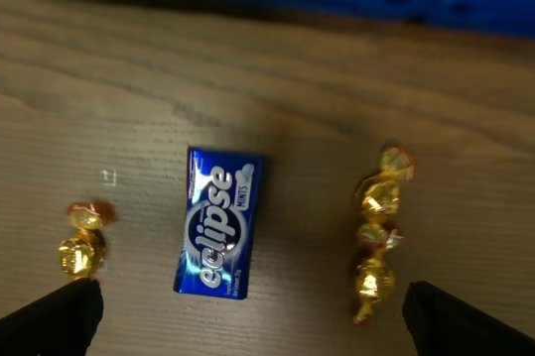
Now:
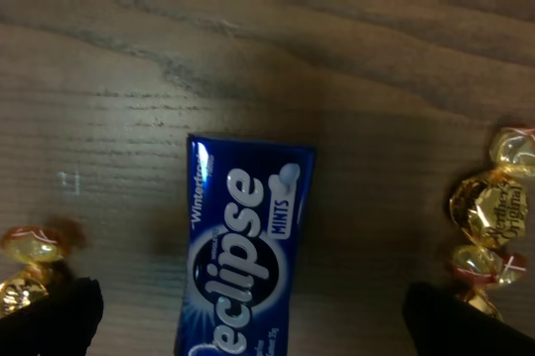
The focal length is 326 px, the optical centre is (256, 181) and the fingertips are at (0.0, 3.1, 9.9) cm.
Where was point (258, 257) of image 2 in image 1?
[228, 221]
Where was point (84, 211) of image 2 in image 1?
[118, 197]
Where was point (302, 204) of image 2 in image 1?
[257, 189]
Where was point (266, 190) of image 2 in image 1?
[233, 179]
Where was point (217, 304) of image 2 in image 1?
[202, 252]
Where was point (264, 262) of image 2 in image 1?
[232, 224]
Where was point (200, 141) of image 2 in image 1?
[195, 150]
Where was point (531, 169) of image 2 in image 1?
[399, 172]
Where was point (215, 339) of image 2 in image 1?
[200, 277]
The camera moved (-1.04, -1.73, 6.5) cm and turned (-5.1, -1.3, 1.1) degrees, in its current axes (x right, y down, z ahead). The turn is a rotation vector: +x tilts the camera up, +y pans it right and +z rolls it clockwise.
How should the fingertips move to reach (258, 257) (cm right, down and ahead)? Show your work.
In image 1: (228, 221)
Lens distortion: small
With the camera's turn undone = (228, 221) rotated by (5.1, 1.3, -1.1) degrees = (236, 192)
Disparity in y = 192 - 257 = -65 px
Pixels from centre = 192 - 181 = 11 px
Depth = (focal length * move down - pixels from centre * move ahead) / disparity = (326 * (-1.73) - 11 * 6.5) / (-65) = (-563.98 - 71.5) / (-65) = -635.48 / (-65) = 9.8 cm
Right of the camera = (x - centre x) * depth / focal length = (258 - 256) * 9.8 / 326 = 0.1 cm
Down from the camera = (y - centre y) * depth / focal length = (257 - 181) * 9.8 / 326 = 2.3 cm
Offset = (right, down, depth) - fingertips = (0.1, 2.3, 9.8) - (0.0, 3.1, 9.9) = (0.1, -0.8, -0.1) cm
Between the fingers? yes
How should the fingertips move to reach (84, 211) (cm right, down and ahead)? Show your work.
In image 1: (118, 197)
Lens distortion: small
With the camera's turn undone = (118, 197) rotated by (5.1, 1.3, -1.1) degrees = (127, 170)
Disparity in x = 127 - 84 = 43 px
Pixels from centre = 127 - 256 = -129 px
Depth = (focal length * move right - pixels from centre * move ahead) / disparity = (326 * (-1.04) - (-129) * 6.5) / 43 = (-339.04 - (-838.5)) / 43 = 499.46 / 43 = 11.6 cm
Right of the camera = (x - centre x) * depth / focal length = (84 - 256) * 11.6 / 326 = -6.1 cm
Down from the camera = (y - centre y) * depth / focal length = (211 - 181) * 11.6 / 326 = 1.1 cm
Offset = (right, down, depth) - fingertips = (-6.1, 1.1, 11.6) - (0.0, 3.1, 9.9) = (-6.1, -2.0, 1.7) cm
Between the fingers? no
